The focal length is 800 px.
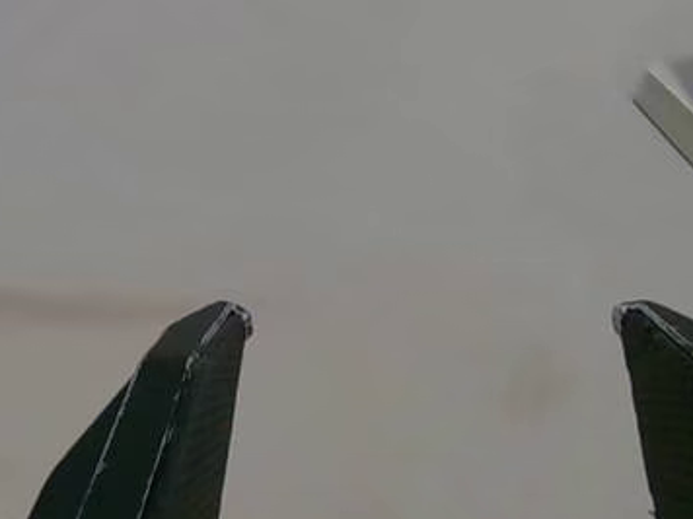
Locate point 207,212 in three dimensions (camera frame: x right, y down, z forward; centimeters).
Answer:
(-6.0, -2.0, 34.5)

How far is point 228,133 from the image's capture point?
379mm

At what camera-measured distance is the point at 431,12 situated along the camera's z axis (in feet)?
1.41

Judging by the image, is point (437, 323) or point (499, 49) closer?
point (437, 323)

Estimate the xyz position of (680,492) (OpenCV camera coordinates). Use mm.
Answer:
(38, 26, 91)

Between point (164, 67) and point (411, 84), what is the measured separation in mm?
135

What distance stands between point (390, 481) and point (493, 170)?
0.479ft

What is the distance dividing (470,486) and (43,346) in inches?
6.60

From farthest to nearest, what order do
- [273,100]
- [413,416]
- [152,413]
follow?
[273,100], [413,416], [152,413]

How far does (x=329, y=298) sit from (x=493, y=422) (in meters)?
0.08

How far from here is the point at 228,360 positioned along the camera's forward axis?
0.10 meters

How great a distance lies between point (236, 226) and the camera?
0.34m

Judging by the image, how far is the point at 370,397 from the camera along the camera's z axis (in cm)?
27.7

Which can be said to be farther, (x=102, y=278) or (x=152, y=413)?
(x=102, y=278)

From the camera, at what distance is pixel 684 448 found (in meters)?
0.09

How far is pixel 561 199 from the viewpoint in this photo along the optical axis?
328mm

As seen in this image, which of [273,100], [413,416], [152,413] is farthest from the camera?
[273,100]

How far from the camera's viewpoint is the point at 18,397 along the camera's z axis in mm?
296

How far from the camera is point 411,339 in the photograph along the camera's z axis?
0.29 metres

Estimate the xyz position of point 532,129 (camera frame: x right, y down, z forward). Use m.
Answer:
(0.084, -0.059, 0.357)

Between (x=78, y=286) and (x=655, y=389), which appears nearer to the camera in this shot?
(x=655, y=389)

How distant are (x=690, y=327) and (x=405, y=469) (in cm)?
17.5

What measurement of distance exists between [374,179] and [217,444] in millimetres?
255
